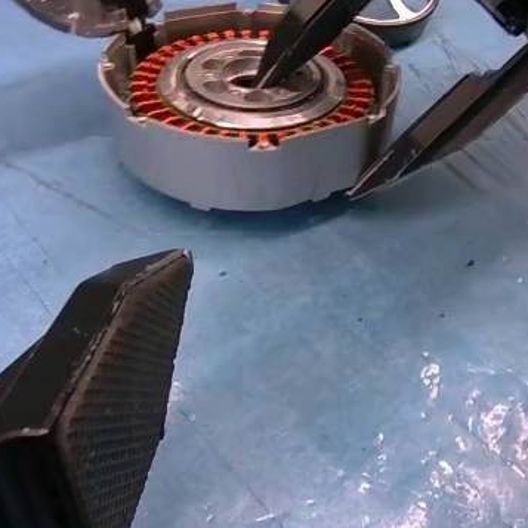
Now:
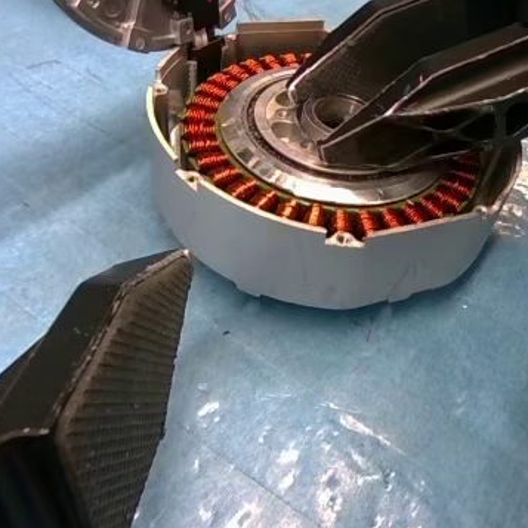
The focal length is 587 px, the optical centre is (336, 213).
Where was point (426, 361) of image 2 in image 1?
out of view
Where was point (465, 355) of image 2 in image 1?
out of view
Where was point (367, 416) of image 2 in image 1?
out of view
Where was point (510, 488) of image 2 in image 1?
out of view
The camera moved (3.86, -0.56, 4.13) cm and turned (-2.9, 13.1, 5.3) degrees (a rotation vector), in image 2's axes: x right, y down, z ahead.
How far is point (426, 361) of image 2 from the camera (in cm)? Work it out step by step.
Same point in image 1: out of view, so can't triangulate
Depth by eye ≈ 13.4 cm
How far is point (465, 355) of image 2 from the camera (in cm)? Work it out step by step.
Same point in image 1: out of view, so can't triangulate
Depth by eye ≈ 13.7 cm
